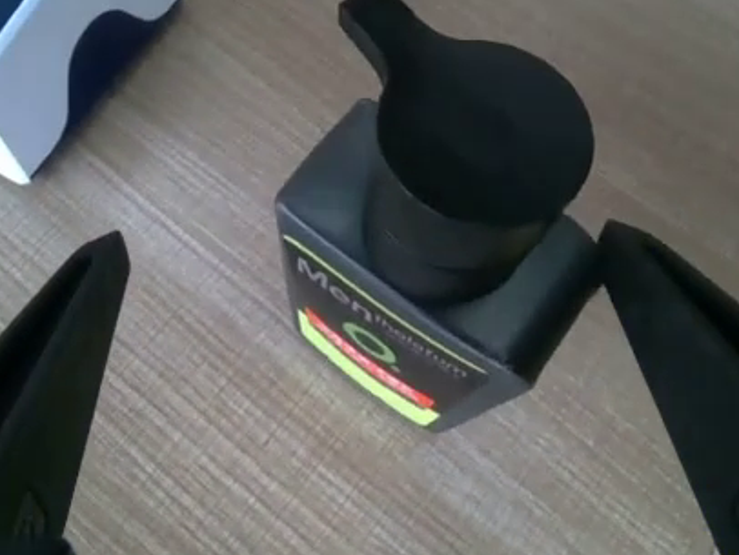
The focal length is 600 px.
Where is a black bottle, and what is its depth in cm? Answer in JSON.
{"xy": [441, 273], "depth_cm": 9.5}
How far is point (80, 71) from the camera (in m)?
0.214
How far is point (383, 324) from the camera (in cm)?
12.5
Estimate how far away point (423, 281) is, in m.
0.100
